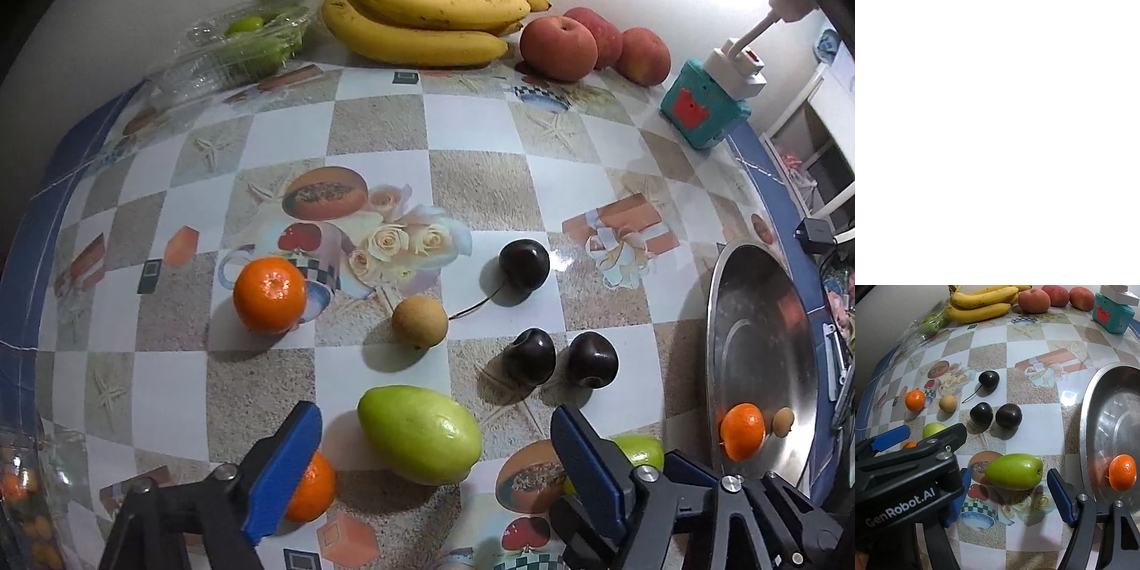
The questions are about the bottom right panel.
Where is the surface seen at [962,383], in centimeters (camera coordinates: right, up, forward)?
(-5.4, 6.9, 19.6)

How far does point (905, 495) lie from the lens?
0.140 ft

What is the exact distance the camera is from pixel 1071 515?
0.057 m

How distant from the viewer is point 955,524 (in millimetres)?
140

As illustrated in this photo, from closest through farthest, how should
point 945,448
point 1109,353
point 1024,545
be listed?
point 945,448 < point 1024,545 < point 1109,353

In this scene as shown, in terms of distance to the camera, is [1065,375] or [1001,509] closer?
[1001,509]

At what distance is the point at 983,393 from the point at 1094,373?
0.166m

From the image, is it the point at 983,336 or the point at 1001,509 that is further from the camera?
the point at 983,336

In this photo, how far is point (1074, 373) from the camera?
0.506 ft

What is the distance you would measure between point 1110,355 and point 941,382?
298 mm

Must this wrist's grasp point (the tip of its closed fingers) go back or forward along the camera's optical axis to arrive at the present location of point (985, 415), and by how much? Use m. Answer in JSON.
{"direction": "forward", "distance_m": 0.024}

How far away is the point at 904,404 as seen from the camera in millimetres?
229

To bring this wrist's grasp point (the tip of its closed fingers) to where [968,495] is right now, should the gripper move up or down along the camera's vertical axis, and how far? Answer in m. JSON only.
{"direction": "down", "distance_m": 0.039}

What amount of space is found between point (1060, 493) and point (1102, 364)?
202 millimetres

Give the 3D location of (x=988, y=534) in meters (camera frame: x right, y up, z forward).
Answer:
(-0.014, -0.131, 0.127)

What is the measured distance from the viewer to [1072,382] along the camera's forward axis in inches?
5.99

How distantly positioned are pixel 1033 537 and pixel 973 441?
141 mm

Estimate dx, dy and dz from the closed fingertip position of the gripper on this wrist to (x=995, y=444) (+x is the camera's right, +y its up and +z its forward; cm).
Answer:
(-1.3, 2.5, 3.0)

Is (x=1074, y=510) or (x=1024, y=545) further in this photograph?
(x=1024, y=545)

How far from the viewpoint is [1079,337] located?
0.168m

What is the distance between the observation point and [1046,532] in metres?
0.112

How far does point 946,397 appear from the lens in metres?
0.170

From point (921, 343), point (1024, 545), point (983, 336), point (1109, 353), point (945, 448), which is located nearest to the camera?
point (945, 448)

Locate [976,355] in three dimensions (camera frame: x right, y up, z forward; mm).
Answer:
(-38, 124, 206)

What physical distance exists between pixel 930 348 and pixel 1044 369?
272 mm

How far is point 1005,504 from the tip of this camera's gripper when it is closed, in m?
0.043
